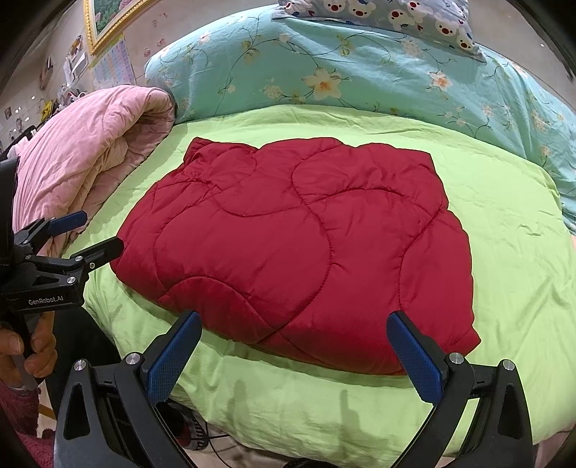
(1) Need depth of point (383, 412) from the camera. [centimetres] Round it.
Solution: about 15 centimetres
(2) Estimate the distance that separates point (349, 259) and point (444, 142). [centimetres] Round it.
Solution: about 51 centimetres
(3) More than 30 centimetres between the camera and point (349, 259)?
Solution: no
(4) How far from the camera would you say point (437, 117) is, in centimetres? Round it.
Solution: about 43 centimetres
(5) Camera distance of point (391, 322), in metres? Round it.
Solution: about 0.10 metres
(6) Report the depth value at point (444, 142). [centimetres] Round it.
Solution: about 42 centimetres
